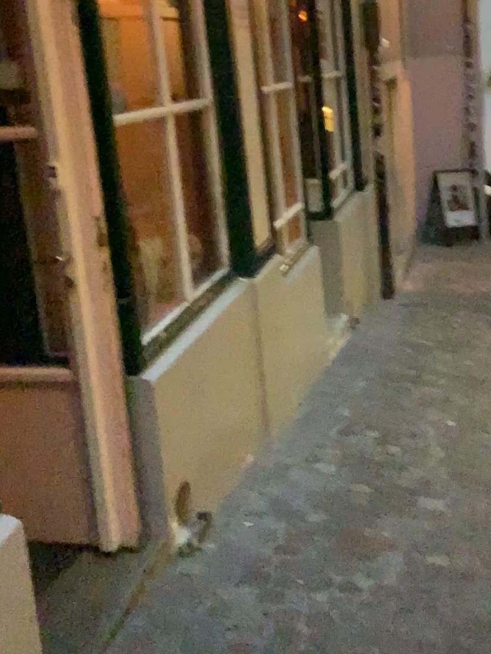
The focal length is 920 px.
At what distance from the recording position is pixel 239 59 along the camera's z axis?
3.84m

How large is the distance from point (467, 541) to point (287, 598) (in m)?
0.71

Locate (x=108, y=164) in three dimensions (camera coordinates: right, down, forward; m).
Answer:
(-0.41, -0.49, 2.77)

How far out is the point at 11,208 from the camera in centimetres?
294

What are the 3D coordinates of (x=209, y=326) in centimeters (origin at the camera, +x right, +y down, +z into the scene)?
(-14, 0, 356)

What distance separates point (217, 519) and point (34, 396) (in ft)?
2.75

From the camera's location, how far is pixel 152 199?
12.8 feet

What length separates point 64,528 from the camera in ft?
10.1

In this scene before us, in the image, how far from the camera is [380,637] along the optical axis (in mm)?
2572

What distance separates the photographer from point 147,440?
299 cm

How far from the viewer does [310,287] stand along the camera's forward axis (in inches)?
192

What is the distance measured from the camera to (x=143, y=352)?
3.12 m

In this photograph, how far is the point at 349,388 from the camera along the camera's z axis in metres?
4.95

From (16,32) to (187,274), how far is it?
138 centimetres

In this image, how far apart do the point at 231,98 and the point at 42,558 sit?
1.98 metres

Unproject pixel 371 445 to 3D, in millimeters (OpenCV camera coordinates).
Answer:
(560, 521, 4141)
